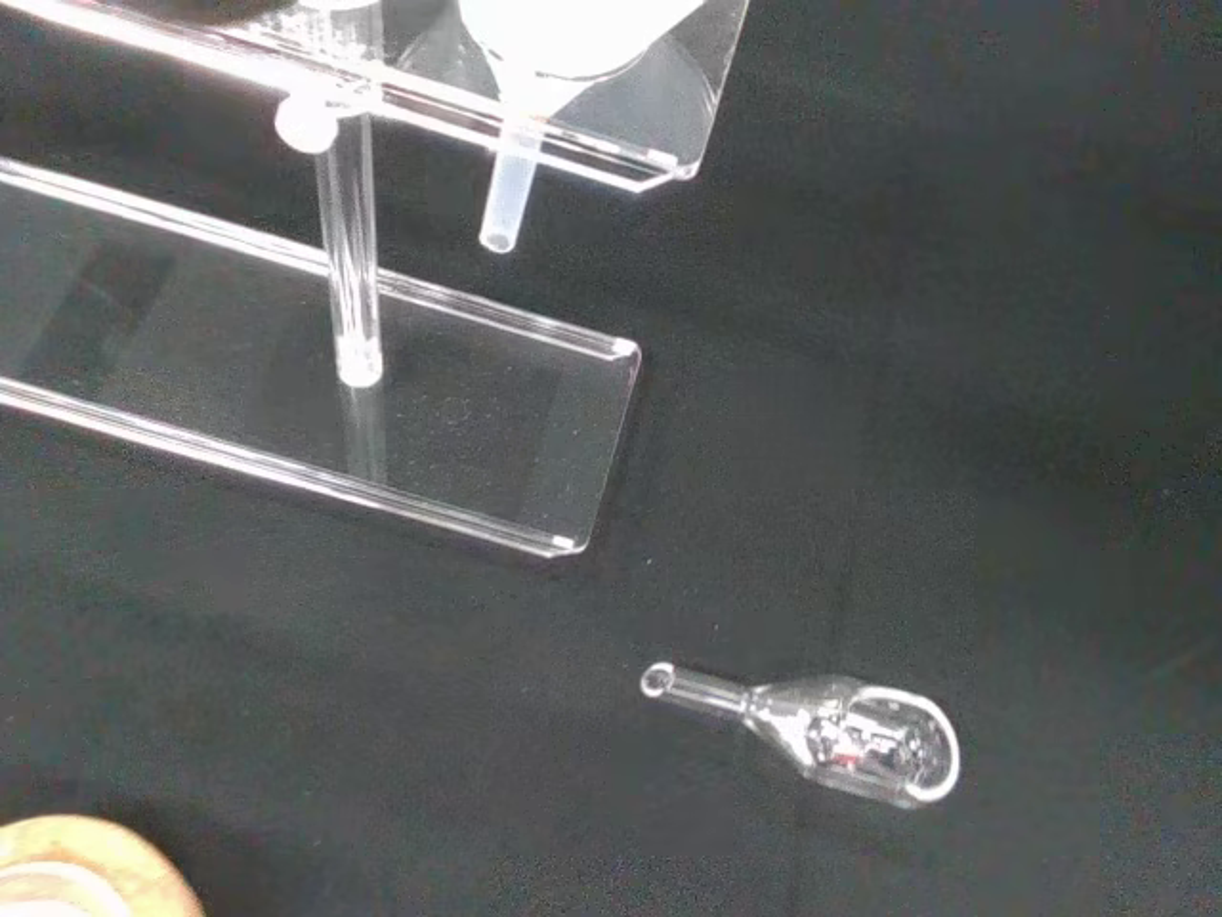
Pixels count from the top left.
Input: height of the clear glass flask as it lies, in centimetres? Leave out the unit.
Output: 1.6
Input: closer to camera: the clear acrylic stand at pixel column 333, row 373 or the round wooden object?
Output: round wooden object
